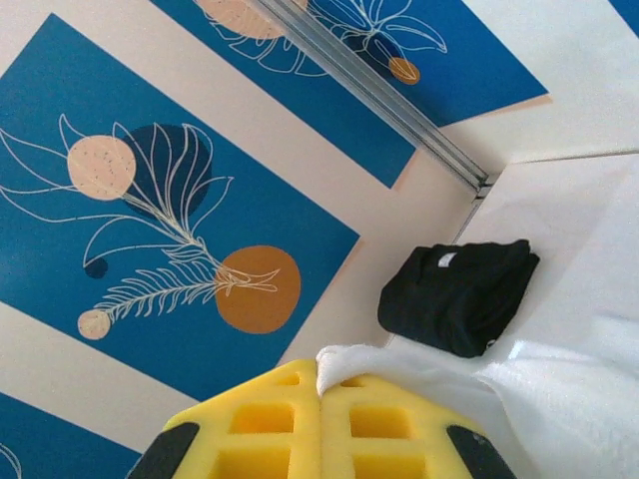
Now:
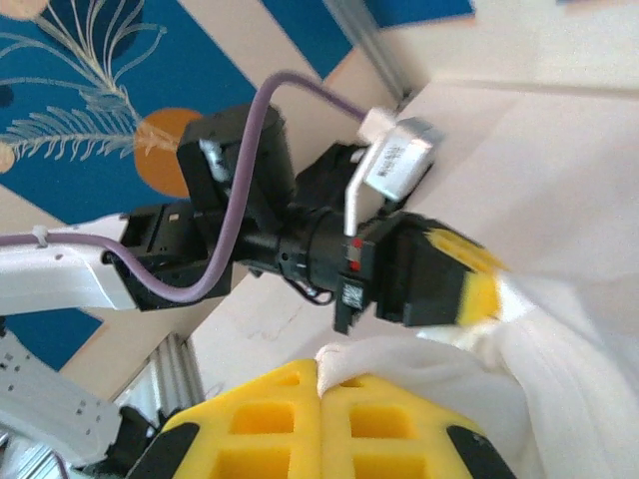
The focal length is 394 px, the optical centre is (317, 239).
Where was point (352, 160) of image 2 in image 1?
[441, 264]
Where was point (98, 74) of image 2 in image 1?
[177, 231]
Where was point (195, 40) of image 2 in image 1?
[260, 180]
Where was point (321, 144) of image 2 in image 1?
[402, 251]
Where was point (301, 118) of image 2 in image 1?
[375, 229]
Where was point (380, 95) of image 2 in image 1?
[454, 189]
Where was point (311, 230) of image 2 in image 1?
hidden
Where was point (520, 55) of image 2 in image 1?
[617, 120]
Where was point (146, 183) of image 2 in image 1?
[229, 325]
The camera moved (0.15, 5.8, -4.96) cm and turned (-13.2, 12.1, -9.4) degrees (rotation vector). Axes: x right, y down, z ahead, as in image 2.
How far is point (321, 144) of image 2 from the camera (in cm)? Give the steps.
In image 1: (402, 251)
Lens distortion: small
With the camera's turn undone = (402, 251) rotated by (13.2, -12.1, 9.4) degrees = (323, 167)
Disparity in y = 167 - 144 = 23 px
Pixels from centre = 167 - 239 = -72 px
Depth = (focal length · move down - pixels from centre · move ahead) / disparity = (394 · 5.8 - (-72) · (-4.96)) / 23 = (2285.2 - 357.12) / 23 = 1928.08 / 23 = 83.8 cm
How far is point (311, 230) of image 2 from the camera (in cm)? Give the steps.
In image 1: hidden, so can't triangulate
Depth by eye ≈ 26.8 cm
